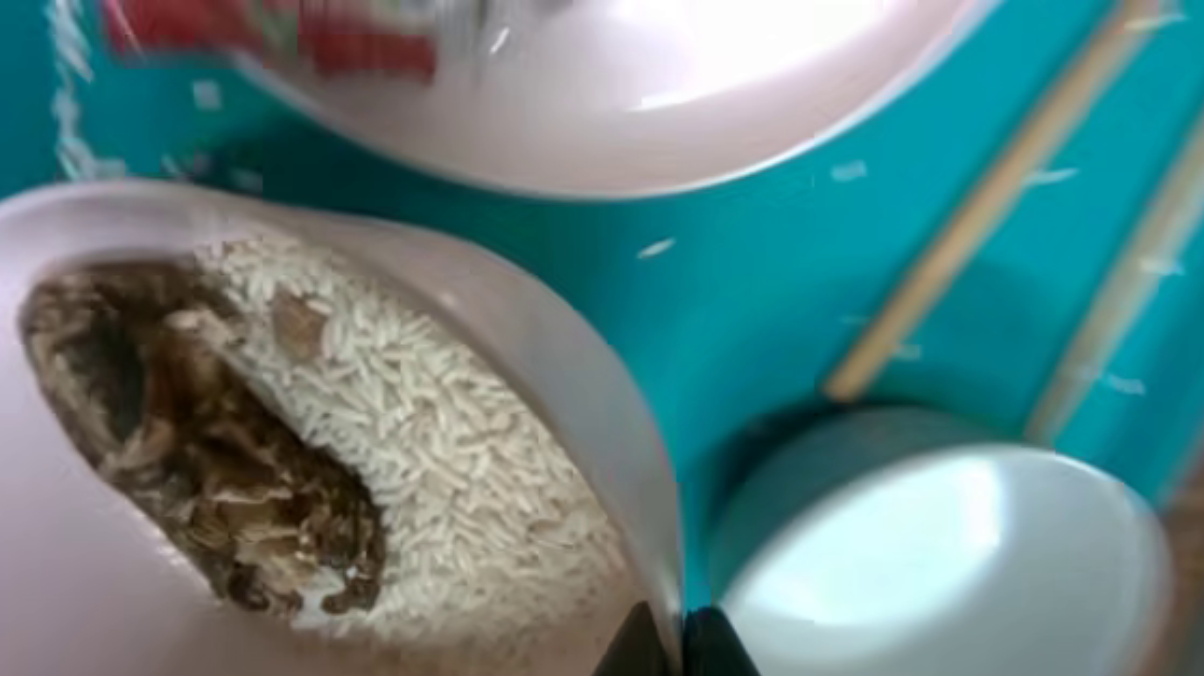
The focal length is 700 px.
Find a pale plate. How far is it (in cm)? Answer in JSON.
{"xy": [645, 97], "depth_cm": 14.6}
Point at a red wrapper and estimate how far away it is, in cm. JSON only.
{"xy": [319, 33], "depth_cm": 11.1}
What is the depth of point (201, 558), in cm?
13.6
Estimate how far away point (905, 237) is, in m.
0.174
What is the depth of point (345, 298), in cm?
12.2
